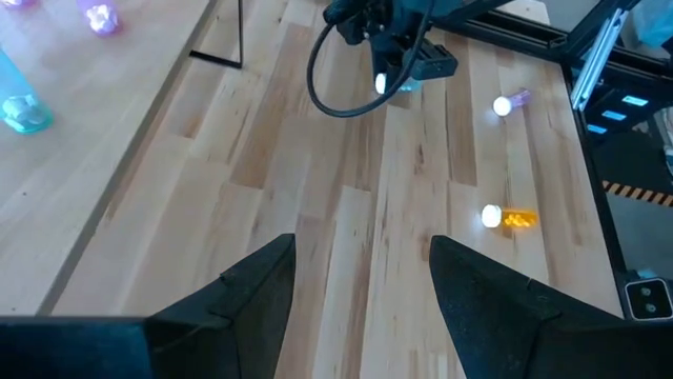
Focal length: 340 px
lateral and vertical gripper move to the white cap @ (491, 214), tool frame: right 17.7 centimetres; down 11.2 centimetres
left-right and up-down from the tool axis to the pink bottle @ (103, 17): left 18.5 centimetres; up 9.2 centimetres
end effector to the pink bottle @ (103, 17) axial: 18.2 centimetres
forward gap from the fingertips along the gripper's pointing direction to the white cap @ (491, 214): 28.7 centimetres
